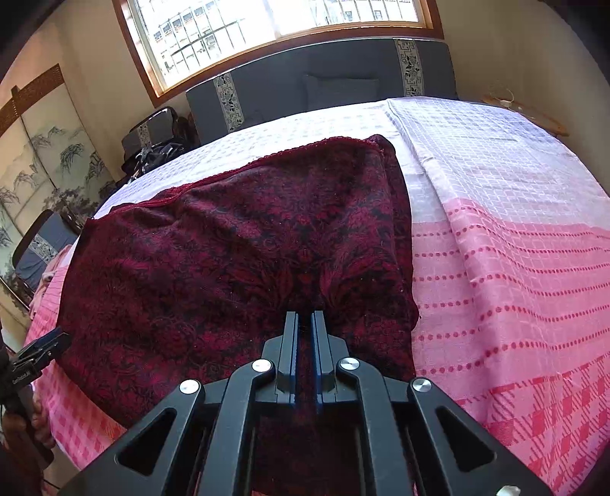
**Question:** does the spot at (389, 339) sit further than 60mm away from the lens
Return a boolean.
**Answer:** true

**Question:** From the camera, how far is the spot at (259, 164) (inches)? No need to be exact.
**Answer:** 7in

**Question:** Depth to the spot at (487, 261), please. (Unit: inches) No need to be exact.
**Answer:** 4in

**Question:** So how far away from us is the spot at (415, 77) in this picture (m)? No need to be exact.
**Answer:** 0.75m

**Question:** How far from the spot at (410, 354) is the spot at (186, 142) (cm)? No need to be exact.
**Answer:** 134cm

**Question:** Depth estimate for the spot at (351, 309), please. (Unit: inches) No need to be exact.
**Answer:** 4in

